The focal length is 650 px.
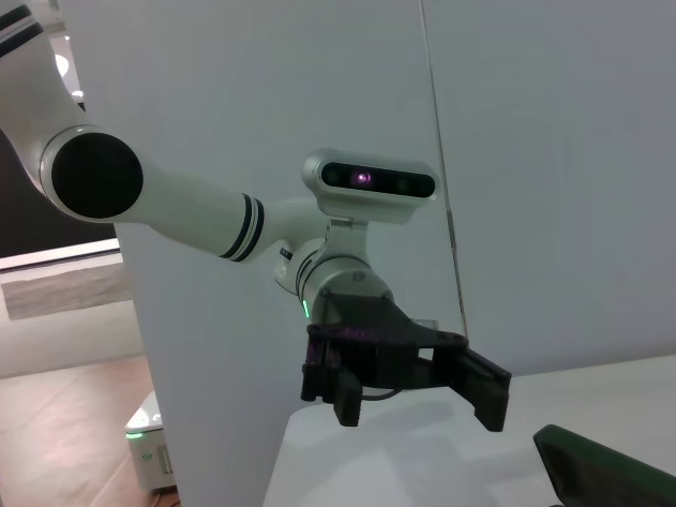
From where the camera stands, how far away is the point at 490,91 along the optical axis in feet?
2.436

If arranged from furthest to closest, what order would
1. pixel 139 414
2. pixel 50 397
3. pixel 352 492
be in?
1. pixel 50 397
2. pixel 139 414
3. pixel 352 492

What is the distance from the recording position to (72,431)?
3217mm

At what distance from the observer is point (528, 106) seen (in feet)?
2.441

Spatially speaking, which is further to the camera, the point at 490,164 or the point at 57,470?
the point at 57,470

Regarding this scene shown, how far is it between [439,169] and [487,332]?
214 millimetres

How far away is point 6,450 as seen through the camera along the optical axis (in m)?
3.096

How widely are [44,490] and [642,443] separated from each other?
8.570 feet

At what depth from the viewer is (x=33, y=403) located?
3.678 meters

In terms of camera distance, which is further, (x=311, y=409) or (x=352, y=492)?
(x=311, y=409)

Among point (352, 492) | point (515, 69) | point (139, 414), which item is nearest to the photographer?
point (352, 492)

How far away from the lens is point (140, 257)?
81.0 centimetres

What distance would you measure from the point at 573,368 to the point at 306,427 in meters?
0.341

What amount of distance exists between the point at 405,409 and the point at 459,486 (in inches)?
7.40

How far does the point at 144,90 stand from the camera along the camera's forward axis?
2.490ft

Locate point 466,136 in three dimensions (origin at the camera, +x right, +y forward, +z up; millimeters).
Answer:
(150, 757, 136)

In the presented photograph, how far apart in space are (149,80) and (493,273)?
18.39 inches

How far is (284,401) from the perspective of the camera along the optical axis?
838 mm

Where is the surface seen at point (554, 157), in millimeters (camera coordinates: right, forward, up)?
(252, 756, 112)

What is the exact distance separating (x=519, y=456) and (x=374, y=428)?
6.64 inches

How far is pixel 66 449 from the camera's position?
9.870 feet

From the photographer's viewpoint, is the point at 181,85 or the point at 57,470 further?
the point at 57,470

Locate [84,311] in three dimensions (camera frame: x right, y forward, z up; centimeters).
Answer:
(-160.5, 415.1, -36.6)
